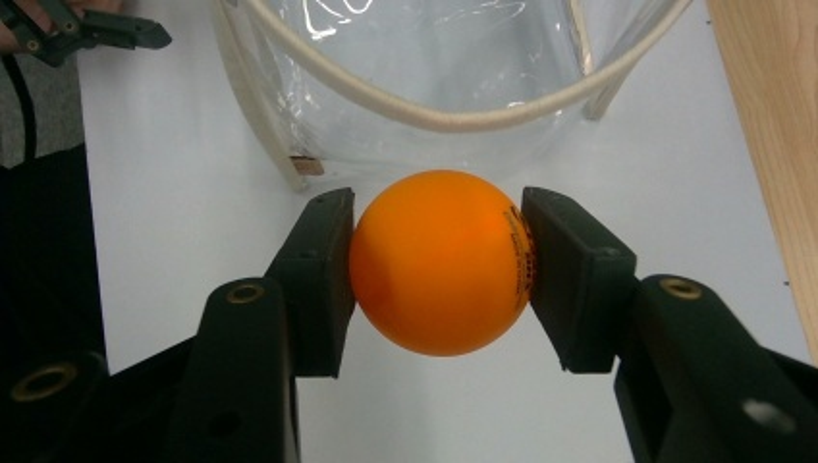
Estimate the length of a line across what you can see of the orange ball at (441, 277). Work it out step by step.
Actual size ≈ 4.1 cm
Edges: (441, 170), (441, 354)
Size in the image = 354 - 170 = 184 px
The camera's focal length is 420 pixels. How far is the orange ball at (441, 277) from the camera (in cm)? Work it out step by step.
Depth = focal length × actual size / size in the image = 420 × 4.1 / 184 = 9.4 cm
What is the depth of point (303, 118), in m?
0.326
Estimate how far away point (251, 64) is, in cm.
17.1
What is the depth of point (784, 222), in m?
0.305
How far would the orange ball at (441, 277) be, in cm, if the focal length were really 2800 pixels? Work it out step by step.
Depth = focal length × actual size / size in the image = 2800 × 4.1 / 184 = 62.4 cm
